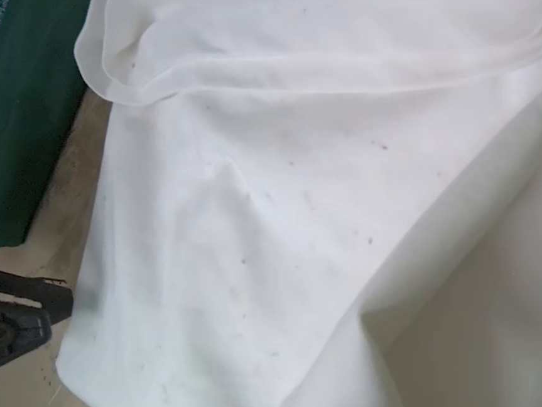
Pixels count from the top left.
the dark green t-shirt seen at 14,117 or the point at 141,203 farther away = The dark green t-shirt seen at 14,117.
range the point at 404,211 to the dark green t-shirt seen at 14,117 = 38 centimeters.
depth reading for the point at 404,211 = 13 centimeters.
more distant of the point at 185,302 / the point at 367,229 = The point at 185,302.
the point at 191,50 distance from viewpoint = 20 centimeters.
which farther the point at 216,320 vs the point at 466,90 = The point at 216,320.
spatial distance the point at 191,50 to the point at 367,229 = 12 centimeters.
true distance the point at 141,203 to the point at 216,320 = 8 centimeters.
